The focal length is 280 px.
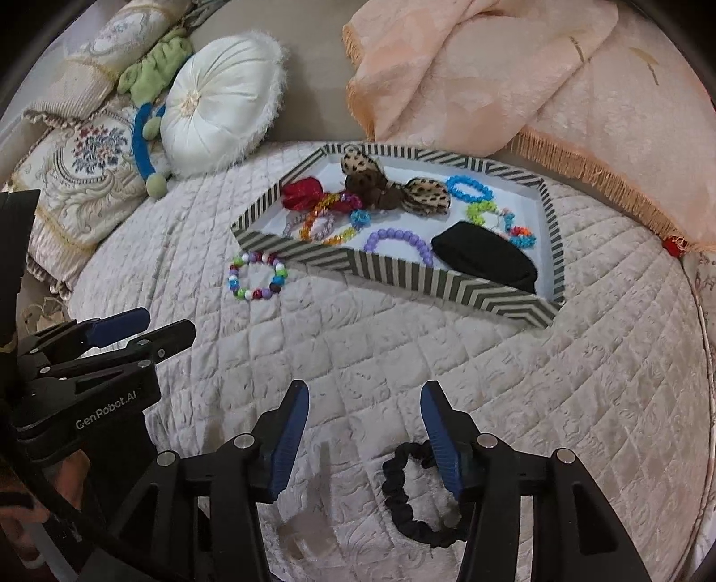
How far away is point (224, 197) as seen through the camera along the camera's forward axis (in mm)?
398

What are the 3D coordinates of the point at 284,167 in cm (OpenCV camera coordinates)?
(-13.6, -27.0, 42.9)

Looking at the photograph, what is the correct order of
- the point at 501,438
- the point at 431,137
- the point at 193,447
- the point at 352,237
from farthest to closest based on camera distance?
1. the point at 431,137
2. the point at 352,237
3. the point at 193,447
4. the point at 501,438

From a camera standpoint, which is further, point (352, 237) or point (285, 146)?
point (285, 146)

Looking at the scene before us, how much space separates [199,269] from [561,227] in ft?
1.490

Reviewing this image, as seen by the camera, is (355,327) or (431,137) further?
(431,137)

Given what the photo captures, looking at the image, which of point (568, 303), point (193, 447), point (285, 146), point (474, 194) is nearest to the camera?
point (193, 447)

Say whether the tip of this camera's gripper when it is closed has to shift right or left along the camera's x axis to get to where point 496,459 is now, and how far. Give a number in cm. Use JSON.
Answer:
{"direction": "right", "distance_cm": 3.9}

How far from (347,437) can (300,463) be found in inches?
1.42

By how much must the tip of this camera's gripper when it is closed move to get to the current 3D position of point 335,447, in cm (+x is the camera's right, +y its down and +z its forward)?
(-1.7, 4.8, 3.6)

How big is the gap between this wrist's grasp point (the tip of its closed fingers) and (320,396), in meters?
0.067

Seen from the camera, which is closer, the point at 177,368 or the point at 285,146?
the point at 177,368

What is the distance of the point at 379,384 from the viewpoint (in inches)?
7.40

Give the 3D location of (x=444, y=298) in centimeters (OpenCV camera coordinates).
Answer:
(7.1, -1.6, 22.5)

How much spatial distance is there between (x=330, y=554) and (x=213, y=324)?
216 mm

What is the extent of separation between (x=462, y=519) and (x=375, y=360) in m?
0.126

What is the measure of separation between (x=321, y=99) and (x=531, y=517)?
0.713m

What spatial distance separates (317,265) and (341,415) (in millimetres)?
143

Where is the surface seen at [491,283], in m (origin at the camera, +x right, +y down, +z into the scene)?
(0.095, -0.025, 0.184)

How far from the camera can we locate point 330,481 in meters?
0.153

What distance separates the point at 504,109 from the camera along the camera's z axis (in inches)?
11.16

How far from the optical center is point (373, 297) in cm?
23.4

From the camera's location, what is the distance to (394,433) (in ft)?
0.544

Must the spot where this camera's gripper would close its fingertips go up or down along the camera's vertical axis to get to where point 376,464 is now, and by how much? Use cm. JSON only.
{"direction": "down", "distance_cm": 5.5}

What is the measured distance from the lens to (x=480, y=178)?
0.318 metres

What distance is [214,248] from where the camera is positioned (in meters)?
0.312

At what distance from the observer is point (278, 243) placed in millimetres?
252
